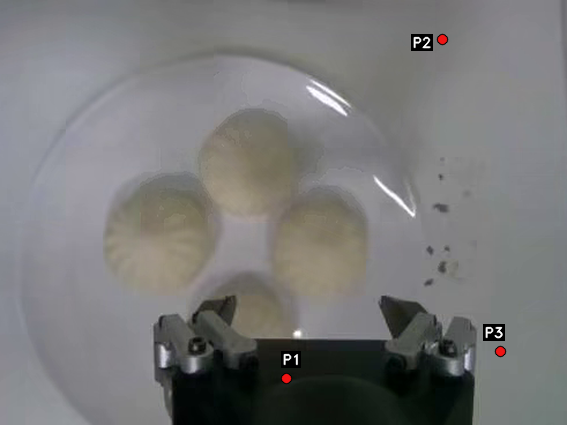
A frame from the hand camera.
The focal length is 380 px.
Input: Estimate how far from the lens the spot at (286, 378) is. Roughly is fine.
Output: The estimated depth of the spot at (286, 378) from the camera is 139 mm.
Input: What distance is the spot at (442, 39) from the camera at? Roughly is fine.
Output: From the viewpoint of this photo, the spot at (442, 39) is 344 mm away.
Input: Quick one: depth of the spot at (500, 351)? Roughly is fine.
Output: The spot at (500, 351) sits 324 mm from the camera.
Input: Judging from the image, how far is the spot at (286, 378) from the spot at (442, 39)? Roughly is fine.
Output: Between the spot at (286, 378) and the spot at (442, 39), the distance is 334 mm.
